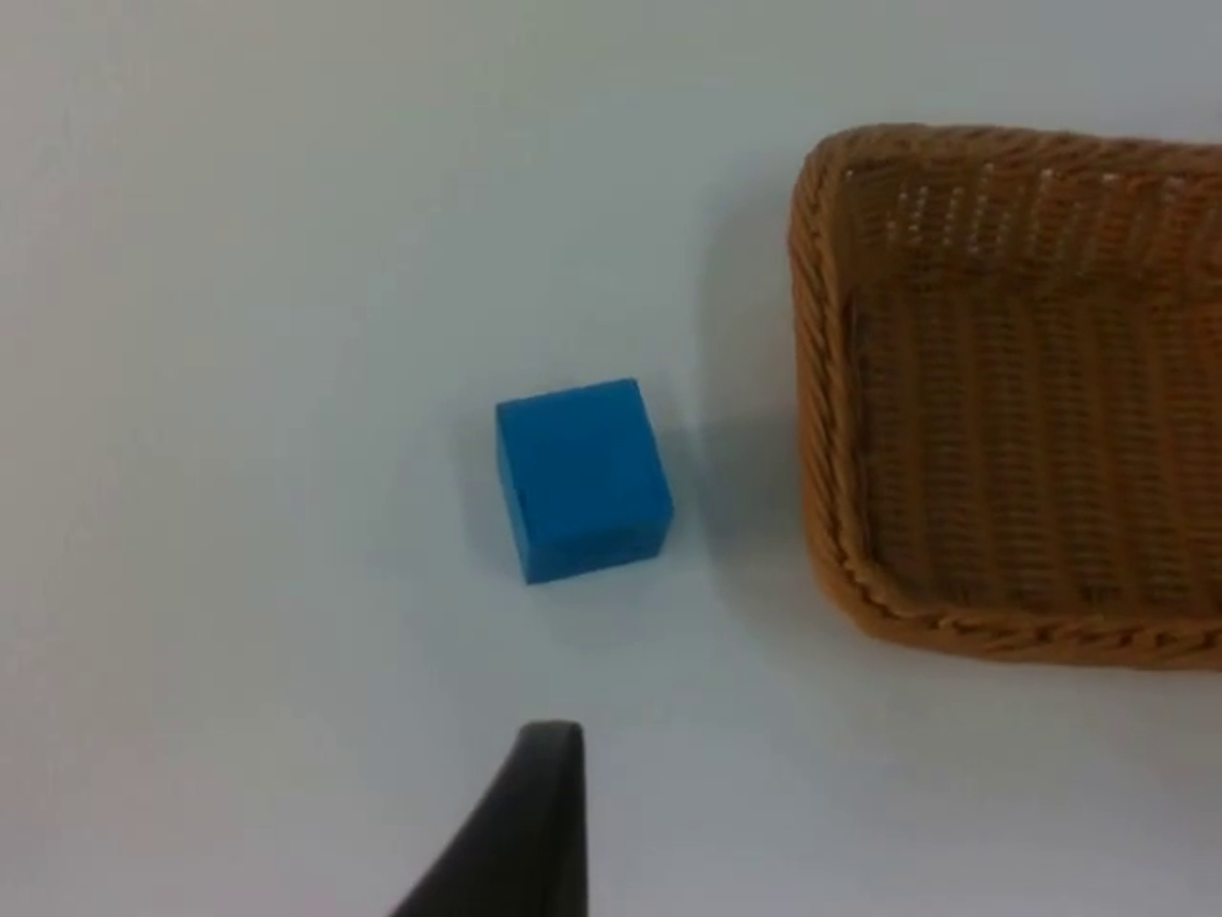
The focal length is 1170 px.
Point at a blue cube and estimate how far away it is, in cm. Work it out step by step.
Pixel: (579, 480)
Endpoints: (563, 389), (604, 568)
Size in the image = √((604 − 563)² + (568 − 389)²) = 184 px
Physical size ≈ 6.4 cm
Distance from the camera = focal length × physical size ÷ size in the image = 1170 × 6.4 ÷ 184 = 40.7 cm
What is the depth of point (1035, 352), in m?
0.454
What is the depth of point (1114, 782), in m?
0.399
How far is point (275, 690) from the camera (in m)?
0.390
